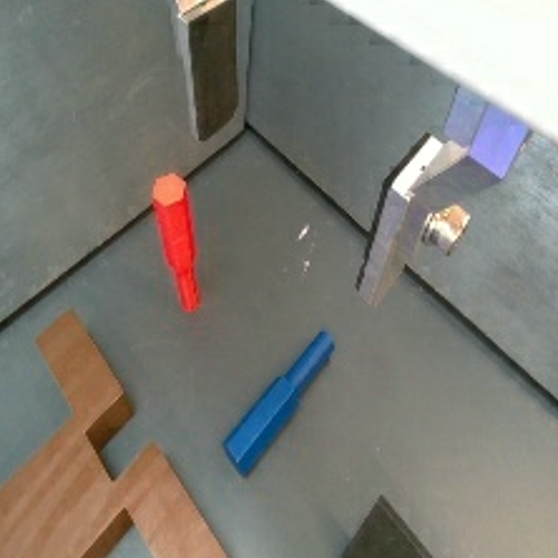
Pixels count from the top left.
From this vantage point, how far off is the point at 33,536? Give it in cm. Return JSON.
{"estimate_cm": 22.1}
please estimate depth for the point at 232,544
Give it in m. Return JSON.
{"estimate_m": 0.252}
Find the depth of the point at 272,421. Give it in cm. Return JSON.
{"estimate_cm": 27.0}
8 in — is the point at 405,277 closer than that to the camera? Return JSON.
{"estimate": false}
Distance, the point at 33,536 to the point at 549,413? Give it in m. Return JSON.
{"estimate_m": 0.354}
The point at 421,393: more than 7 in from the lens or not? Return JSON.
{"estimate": true}
